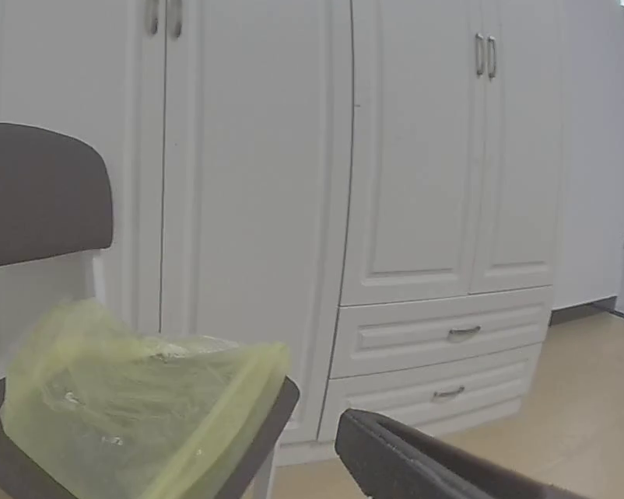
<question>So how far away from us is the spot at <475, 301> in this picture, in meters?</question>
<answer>The spot at <475, 301> sits about 1.129 meters away.</answer>
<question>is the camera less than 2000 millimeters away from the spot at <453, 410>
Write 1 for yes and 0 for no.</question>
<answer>1</answer>
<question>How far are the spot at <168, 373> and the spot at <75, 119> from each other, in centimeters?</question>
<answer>About 49.5 centimeters, straight-line.</answer>
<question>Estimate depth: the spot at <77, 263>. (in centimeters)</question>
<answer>Depth: 67.4 centimeters.</answer>
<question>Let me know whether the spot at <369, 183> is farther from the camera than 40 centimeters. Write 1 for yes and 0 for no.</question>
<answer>1</answer>
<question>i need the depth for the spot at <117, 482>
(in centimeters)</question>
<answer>About 27.0 centimeters from the camera.</answer>
